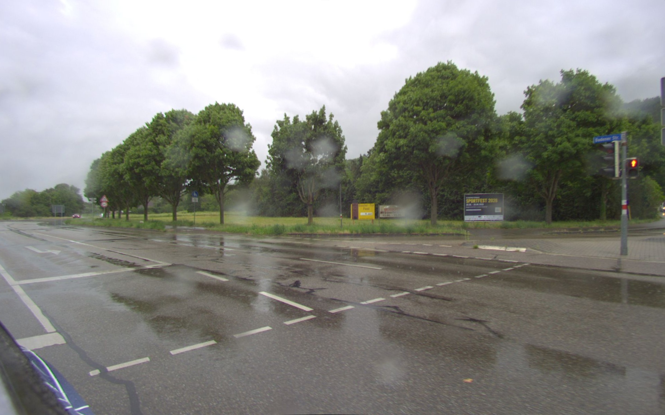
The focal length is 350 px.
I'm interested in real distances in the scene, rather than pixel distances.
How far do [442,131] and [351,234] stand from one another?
29.9 ft

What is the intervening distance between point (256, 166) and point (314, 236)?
493 inches

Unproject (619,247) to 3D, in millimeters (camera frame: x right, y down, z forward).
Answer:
(10471, 1427, 12398)

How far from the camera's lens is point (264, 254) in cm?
1216

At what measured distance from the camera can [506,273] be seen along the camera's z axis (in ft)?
93.8

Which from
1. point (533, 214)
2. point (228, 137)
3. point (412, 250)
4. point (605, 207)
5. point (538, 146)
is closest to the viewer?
point (412, 250)

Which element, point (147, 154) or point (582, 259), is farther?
point (147, 154)

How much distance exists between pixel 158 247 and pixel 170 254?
2.91m

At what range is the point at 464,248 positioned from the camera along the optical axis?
42.5 feet

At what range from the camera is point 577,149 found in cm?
2341

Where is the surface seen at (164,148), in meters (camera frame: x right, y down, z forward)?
(-16.61, -5.71, 35.26)

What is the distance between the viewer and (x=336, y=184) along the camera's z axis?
2714 centimetres

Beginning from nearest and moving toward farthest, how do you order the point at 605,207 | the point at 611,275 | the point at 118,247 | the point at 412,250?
the point at 611,275, the point at 412,250, the point at 118,247, the point at 605,207

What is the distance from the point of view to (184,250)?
1362 centimetres

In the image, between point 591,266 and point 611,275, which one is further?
point 591,266

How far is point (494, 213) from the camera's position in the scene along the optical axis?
2766 cm

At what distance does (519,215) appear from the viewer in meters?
39.7

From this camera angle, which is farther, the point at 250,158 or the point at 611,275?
the point at 250,158

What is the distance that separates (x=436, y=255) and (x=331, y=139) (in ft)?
52.4

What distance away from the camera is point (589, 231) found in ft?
69.5

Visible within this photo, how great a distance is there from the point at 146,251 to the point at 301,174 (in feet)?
50.7

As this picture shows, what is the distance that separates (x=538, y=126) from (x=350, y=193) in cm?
3472

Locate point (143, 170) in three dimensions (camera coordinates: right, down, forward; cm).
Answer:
(-1836, -348, 3444)
